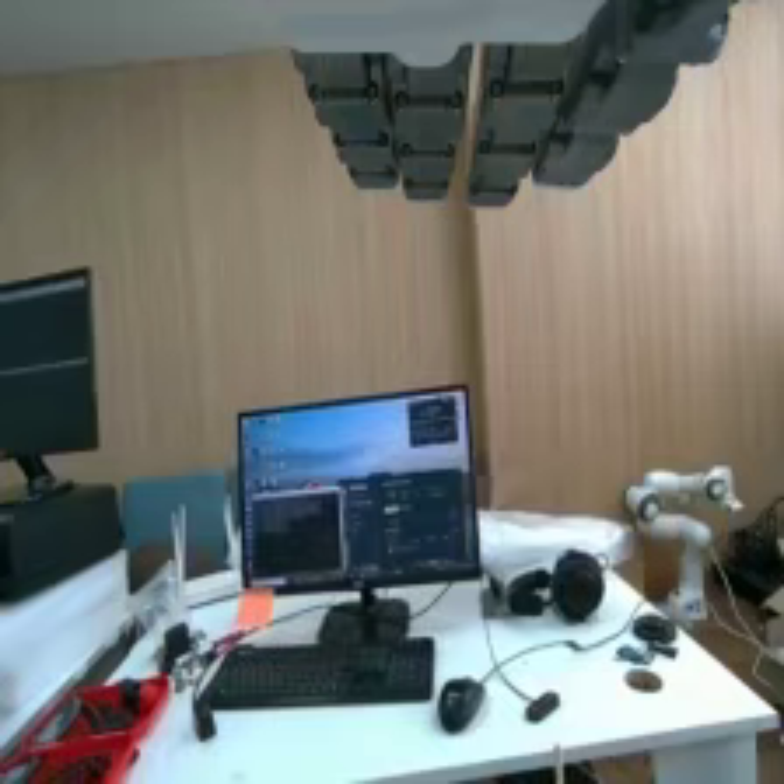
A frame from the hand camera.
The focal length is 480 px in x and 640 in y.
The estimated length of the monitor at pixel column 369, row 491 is 54.0 centimeters.
